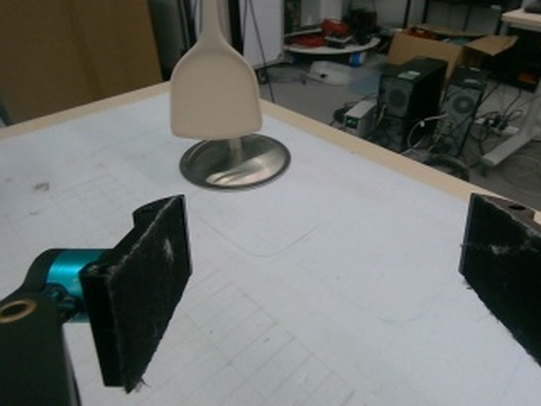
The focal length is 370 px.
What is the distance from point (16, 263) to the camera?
0.361 meters

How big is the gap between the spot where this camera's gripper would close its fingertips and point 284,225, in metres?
0.278

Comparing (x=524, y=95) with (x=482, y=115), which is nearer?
(x=482, y=115)

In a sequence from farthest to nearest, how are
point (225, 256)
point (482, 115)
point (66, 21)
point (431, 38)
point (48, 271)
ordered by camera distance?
point (431, 38), point (482, 115), point (66, 21), point (225, 256), point (48, 271)

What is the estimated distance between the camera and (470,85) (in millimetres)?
1547

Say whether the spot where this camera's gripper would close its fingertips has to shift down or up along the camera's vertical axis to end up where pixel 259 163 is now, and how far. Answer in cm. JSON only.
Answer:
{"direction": "up", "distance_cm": 5.8}

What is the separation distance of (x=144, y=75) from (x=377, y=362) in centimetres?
205.4

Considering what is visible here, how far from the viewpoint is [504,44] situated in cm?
225.2

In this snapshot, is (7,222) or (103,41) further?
(103,41)

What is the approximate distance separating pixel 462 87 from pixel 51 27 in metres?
1.820

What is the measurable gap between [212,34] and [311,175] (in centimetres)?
19.9

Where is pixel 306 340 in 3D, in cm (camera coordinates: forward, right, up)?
(28.2, 2.8, -10.6)

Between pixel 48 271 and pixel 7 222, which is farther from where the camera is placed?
pixel 7 222

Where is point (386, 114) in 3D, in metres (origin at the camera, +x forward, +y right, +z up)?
(1.727, 0.553, 0.424)

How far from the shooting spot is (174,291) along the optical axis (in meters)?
0.090

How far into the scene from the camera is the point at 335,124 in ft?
6.849

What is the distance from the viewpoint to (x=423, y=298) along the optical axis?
30.8 cm

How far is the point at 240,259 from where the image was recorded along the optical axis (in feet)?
1.158

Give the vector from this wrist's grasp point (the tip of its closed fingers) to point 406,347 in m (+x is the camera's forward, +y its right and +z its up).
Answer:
(0.162, 0.089, -0.103)

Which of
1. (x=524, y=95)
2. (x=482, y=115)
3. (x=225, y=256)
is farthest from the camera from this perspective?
(x=524, y=95)

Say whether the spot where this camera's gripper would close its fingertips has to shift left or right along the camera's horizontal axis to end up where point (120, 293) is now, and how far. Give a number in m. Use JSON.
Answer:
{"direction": "left", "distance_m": 0.041}

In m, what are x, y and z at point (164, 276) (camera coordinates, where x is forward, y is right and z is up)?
(0.084, -0.024, -0.017)

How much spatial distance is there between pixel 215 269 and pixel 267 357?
3.99 inches

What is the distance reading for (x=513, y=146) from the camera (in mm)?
1660

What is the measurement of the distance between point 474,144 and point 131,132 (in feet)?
5.816

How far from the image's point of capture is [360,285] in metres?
0.322

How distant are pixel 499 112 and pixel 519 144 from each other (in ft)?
1.458
